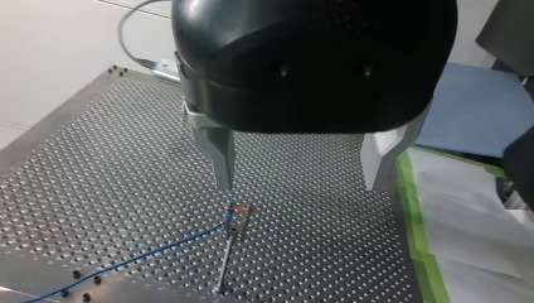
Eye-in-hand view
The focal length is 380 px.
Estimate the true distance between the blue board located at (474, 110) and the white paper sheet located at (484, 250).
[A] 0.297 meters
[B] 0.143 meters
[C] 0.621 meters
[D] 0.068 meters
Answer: C
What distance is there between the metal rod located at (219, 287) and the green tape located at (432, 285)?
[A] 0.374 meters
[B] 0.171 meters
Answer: A
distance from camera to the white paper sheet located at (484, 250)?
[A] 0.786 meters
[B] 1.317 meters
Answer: A
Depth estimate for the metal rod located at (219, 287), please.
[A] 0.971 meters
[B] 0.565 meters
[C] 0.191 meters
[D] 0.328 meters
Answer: B
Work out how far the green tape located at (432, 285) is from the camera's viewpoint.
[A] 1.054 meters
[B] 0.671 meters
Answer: B
